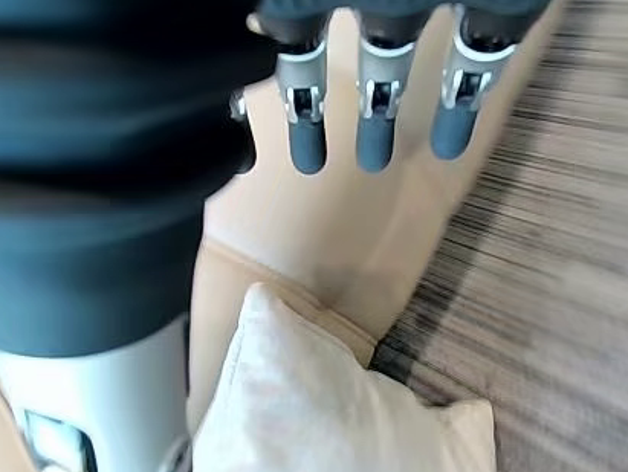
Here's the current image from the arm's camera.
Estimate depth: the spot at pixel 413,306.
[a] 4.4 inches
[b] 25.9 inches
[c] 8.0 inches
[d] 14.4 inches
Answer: [b]
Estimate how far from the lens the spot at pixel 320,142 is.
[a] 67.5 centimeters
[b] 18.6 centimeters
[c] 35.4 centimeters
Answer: [b]
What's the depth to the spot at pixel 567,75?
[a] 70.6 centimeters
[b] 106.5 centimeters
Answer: [a]
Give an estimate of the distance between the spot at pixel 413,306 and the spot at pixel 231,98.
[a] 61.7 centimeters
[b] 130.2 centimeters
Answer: [a]
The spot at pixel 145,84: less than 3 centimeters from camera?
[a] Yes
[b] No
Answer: [b]
